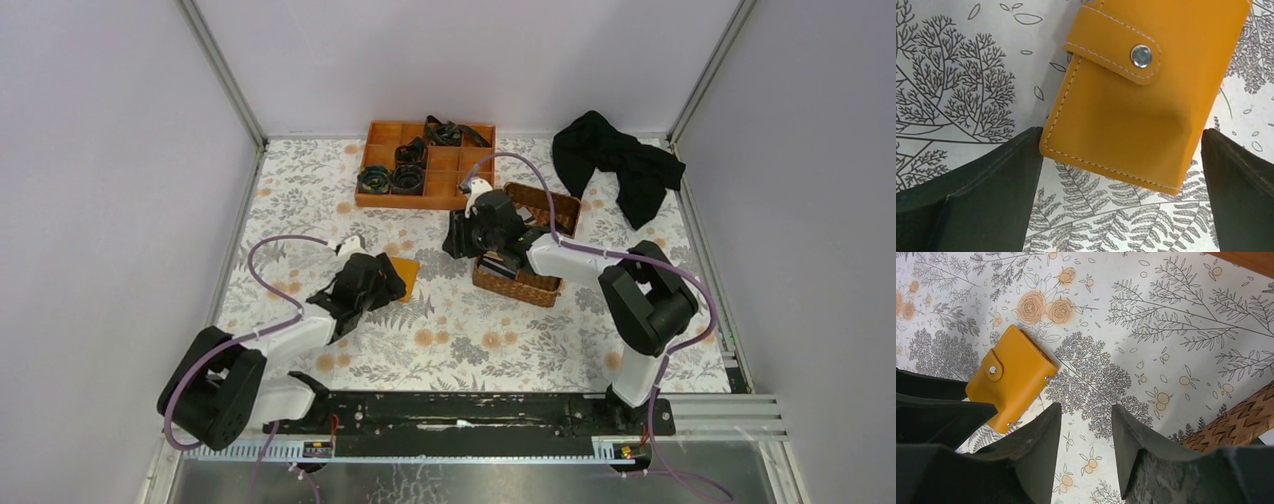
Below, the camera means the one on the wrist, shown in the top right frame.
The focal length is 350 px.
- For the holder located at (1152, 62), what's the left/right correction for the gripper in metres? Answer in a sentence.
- I need to move sideways to line up with the holder located at (1152, 62), and the move is 0.012 m to the right.
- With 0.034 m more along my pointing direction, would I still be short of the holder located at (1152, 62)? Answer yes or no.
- no
